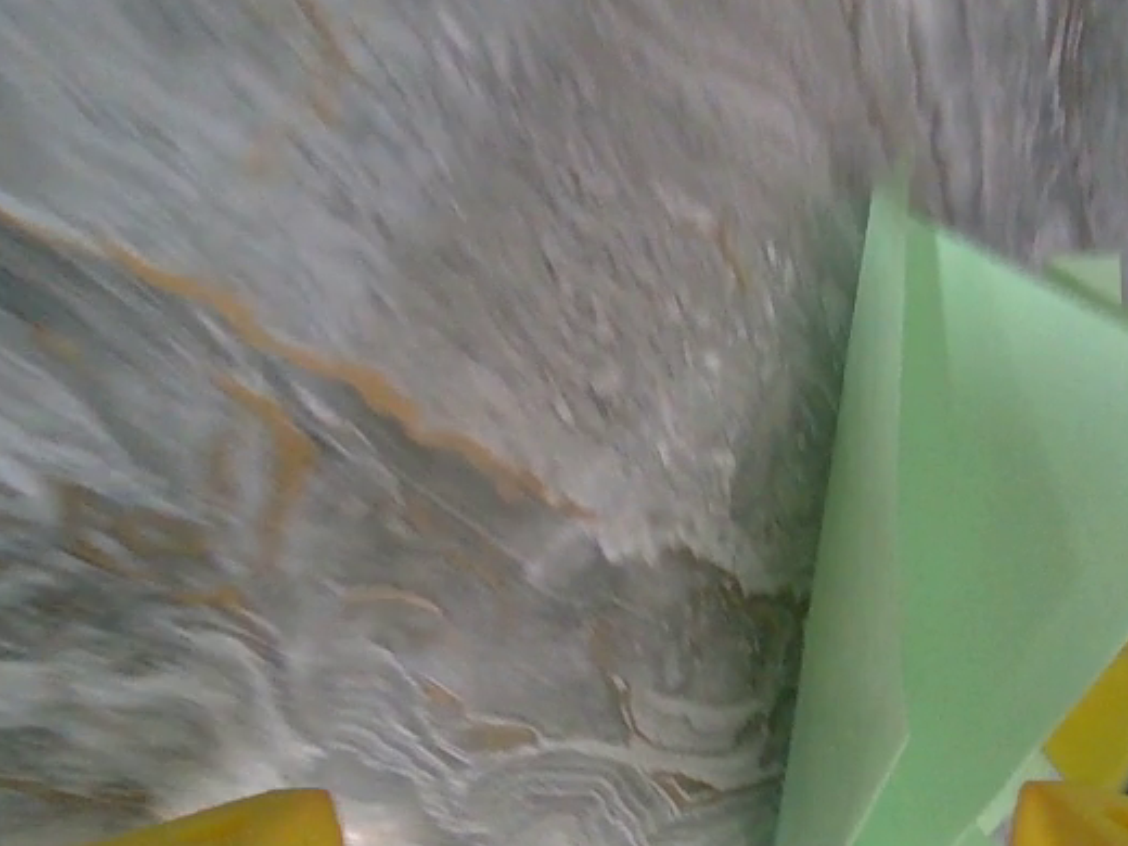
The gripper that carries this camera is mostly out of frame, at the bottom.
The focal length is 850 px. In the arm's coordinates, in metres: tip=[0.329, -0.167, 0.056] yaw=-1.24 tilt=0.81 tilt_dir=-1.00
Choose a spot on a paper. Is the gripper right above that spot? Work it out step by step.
Paper: pixel (940, 632)
Going straight down, the gripper lands at: (460, 703)
Error right in the image ≈ 0.094 m
Error up in the image ≈ -0.011 m (measured parallel to the ground, though from here the point appears above the landing spot)
Image right, in the arm's axes = (cos(yaw), sin(yaw)) = (cos(-1.24), sin(-1.24)) = (0.325, -0.946)
Image up, in the arm's axes = (-sin(yaw), cos(yaw)) = (0.946, 0.325)
Move = error right × image right + error up × image up = 0.094 × (0.325, -0.946) + (-0.011) × (0.946, 0.325) = (0.020, -0.092) m
New position = tip + move = (0.329, -0.167) + (0.020, -0.092) = (0.349, -0.259) m
Length of the move = √(0.020² + (-0.092)²) = 0.094 m
Lined up (within 0.02 m)? 0.094 ≥ 0.02, so no
